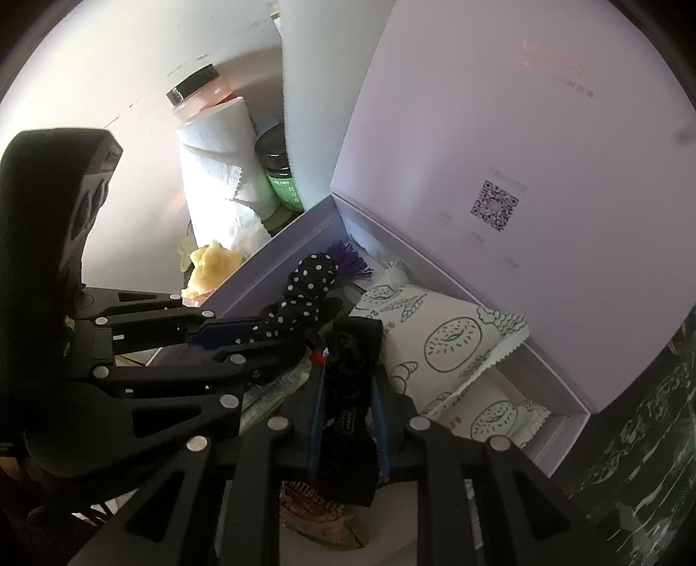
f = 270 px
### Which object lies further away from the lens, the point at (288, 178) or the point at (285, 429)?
The point at (288, 178) is farther.

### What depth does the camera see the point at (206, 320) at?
It's about 5.2 inches away.

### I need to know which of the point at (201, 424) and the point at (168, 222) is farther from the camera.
The point at (168, 222) sits farther back.

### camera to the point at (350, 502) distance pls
The point at (350, 502) sits about 3.9 inches away.

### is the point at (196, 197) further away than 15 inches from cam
No

